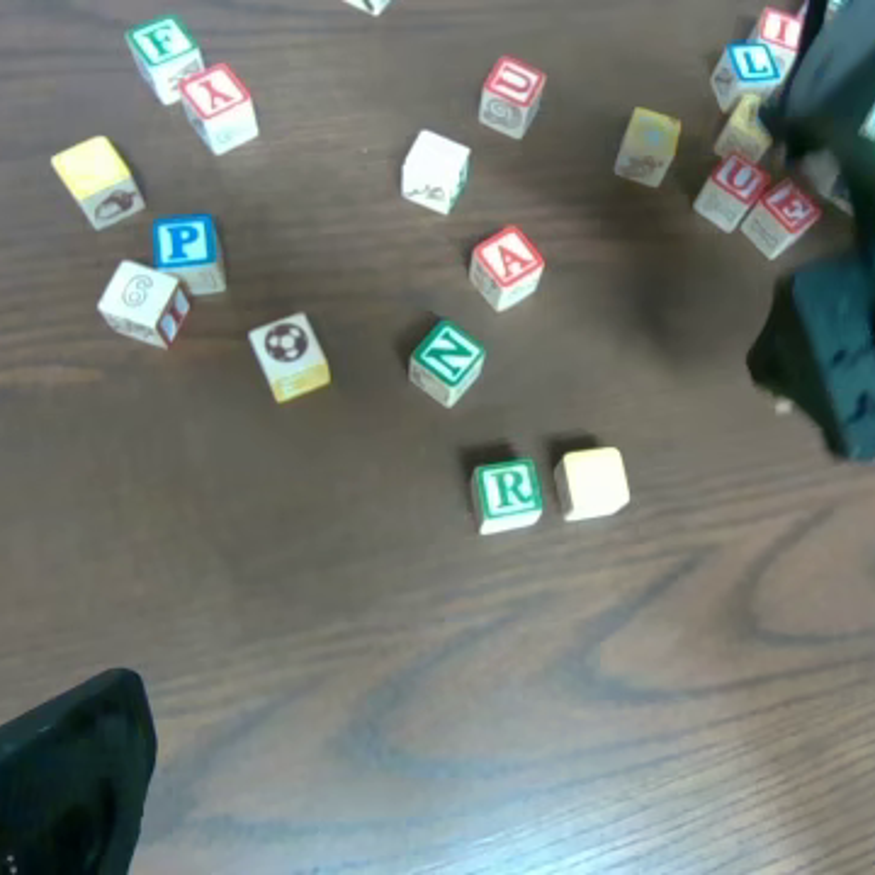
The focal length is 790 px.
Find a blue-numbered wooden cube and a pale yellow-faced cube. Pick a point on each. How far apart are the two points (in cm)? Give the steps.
Blue-numbered wooden cube: at (185, 232), depth ≈ 40.4 cm
Pale yellow-faced cube: at (589, 472), depth ≈ 40.5 cm
Offset in the image plane ≈ 24.1 cm
Depth offset = 40.5 - 40.4 = 0.1 cm
Straight-line distance = sqrt(offset in the image plane^2 + depth offset^2) = sqrt(24.1^2 + 0.1^2) = 24.1 cm
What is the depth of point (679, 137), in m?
0.477
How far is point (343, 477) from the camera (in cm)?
41.2
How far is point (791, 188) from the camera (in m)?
0.479
